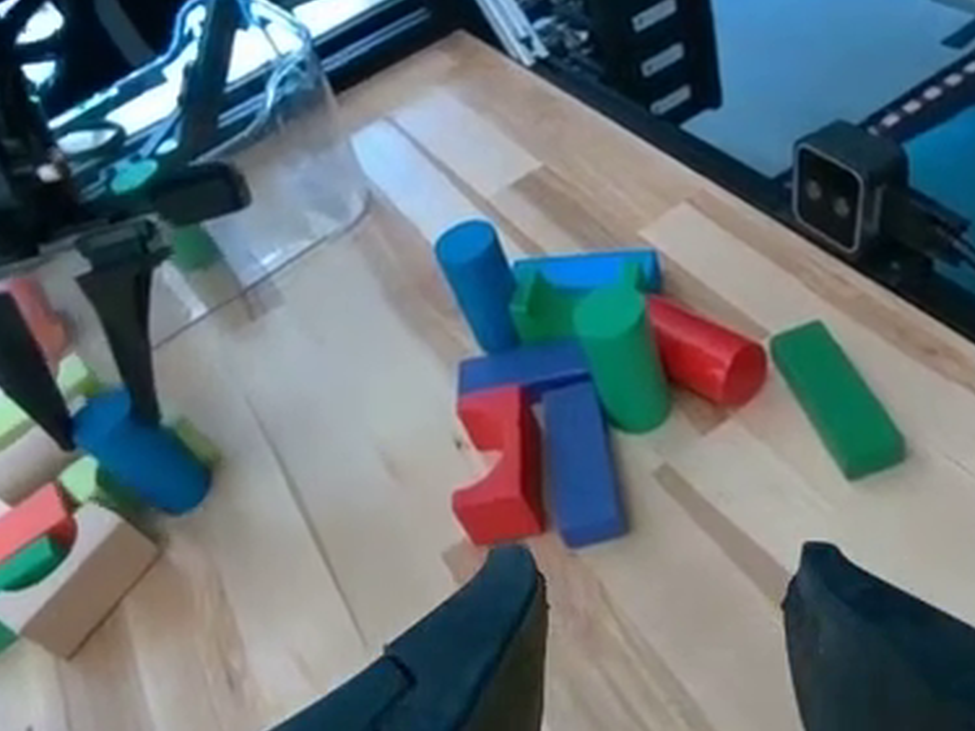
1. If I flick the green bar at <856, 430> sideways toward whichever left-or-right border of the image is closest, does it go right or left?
Right
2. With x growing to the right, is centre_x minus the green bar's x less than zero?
Yes
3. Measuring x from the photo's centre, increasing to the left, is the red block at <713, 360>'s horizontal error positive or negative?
Negative
